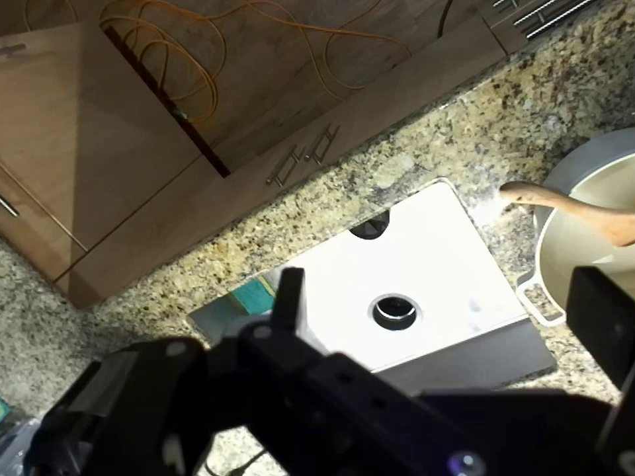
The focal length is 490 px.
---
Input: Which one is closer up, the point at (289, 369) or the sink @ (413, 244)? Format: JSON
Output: {"result": "point at (289, 369)"}
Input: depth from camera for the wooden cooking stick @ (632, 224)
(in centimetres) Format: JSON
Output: {"result_cm": 53.3}
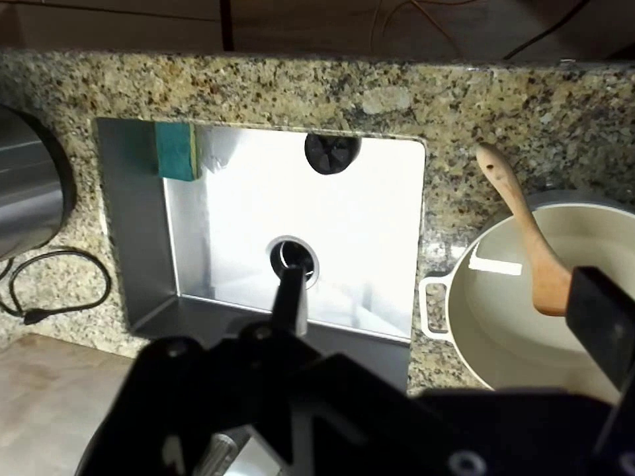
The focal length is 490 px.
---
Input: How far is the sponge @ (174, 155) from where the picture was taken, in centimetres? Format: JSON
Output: {"result_cm": 88.6}
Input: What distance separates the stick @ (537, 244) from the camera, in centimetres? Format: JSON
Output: {"result_cm": 46.0}
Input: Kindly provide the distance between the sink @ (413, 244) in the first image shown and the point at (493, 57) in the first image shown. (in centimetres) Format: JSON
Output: {"result_cm": 34.2}
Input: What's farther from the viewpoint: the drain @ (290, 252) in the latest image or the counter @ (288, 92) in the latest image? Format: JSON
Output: {"result": "drain"}
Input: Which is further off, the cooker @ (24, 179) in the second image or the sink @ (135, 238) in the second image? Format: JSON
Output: {"result": "sink"}
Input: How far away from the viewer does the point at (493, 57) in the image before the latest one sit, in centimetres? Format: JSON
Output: {"result_cm": 69.0}
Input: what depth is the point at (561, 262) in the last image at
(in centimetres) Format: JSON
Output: {"result_cm": 47.4}
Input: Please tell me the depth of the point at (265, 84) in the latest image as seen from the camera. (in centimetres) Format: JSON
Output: {"result_cm": 63.1}
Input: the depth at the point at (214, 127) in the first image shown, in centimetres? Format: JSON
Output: {"result_cm": 162.1}
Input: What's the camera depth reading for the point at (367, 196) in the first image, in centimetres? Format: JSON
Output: {"result_cm": 67.1}
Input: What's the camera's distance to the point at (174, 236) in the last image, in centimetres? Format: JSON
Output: {"result_cm": 97.6}
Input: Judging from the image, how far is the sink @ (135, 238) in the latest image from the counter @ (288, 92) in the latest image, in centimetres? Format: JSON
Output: {"result_cm": 43.4}
